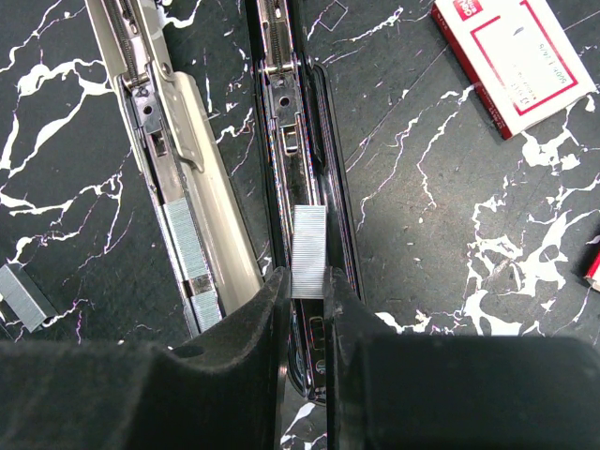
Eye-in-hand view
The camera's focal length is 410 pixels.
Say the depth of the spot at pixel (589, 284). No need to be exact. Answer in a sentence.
The camera is 7 in from the spot at pixel (589, 284).
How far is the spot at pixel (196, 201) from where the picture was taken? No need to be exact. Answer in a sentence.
The camera is 7 in from the spot at pixel (196, 201).
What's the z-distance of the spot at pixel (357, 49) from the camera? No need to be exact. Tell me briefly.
Looks like 7 in.
